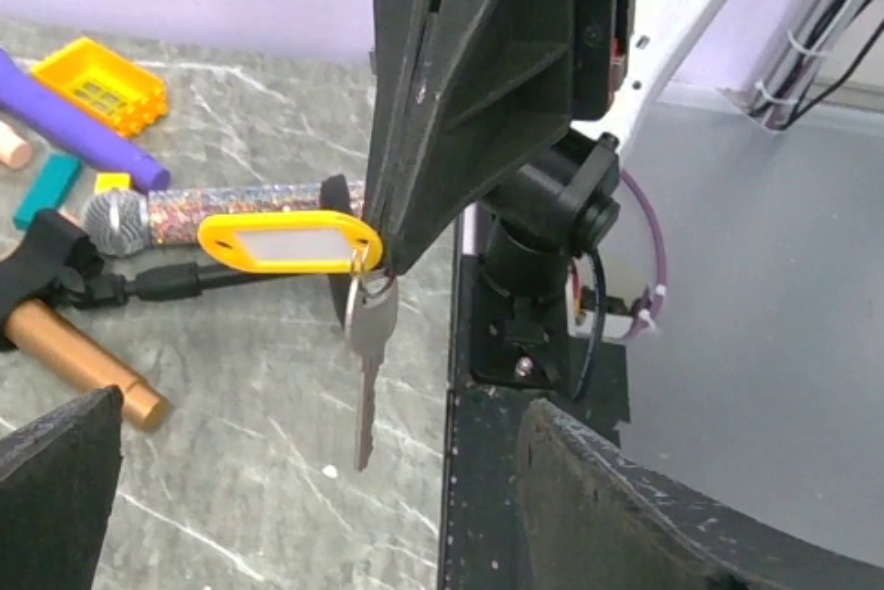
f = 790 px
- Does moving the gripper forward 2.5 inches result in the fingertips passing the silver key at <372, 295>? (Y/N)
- Y
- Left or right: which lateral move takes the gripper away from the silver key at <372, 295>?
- left
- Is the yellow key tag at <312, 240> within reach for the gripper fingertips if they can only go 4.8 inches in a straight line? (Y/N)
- Y
